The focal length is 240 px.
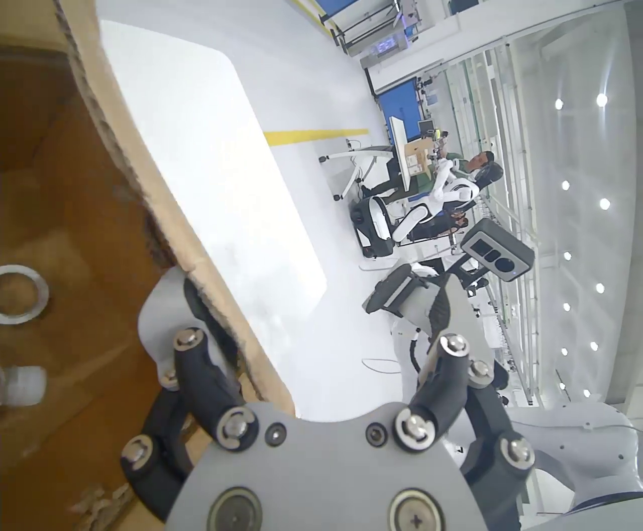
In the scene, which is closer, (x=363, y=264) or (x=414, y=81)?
(x=363, y=264)

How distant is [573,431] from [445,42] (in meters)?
6.018

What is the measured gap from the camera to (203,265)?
3.79 inches

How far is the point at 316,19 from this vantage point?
9.521ft

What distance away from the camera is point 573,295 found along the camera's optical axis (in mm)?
5150

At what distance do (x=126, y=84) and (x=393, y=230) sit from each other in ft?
9.180

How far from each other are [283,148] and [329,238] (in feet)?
2.853

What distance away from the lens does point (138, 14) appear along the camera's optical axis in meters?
0.952

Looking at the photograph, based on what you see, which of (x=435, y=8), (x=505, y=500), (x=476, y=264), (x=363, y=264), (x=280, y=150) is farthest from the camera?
(x=435, y=8)

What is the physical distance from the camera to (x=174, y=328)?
0.080 meters

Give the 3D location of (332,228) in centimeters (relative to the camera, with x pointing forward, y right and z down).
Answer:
(237.0, 5.2, -36.5)

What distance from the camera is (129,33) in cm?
30.7

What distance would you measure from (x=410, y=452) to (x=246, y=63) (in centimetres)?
223.8

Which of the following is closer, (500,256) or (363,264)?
(500,256)

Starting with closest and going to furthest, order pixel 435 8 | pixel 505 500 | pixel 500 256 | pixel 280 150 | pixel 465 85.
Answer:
pixel 505 500 → pixel 500 256 → pixel 280 150 → pixel 435 8 → pixel 465 85

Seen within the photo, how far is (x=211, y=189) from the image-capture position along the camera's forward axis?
1.311 feet

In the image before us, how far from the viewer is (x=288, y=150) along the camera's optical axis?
1923 mm

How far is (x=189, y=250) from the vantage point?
0.301 ft

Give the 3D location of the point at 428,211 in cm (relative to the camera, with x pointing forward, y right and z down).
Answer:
(255.2, 107.7, -57.7)

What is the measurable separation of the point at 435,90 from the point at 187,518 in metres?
6.676

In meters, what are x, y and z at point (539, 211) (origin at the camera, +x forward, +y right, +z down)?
(5.409, 4.986, -1.274)

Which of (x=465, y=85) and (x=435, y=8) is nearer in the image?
(x=435, y=8)

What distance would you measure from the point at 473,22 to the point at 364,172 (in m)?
3.601
